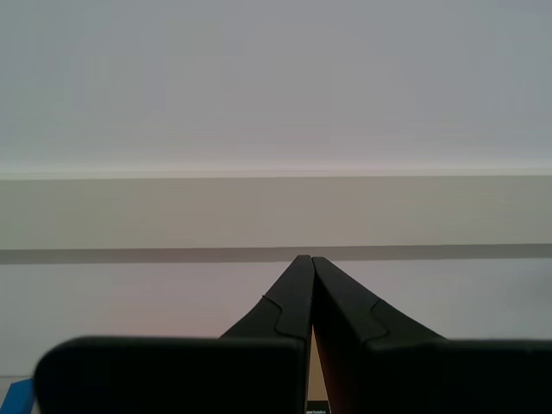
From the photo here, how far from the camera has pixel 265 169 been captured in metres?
0.288

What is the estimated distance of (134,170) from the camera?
29.0 cm
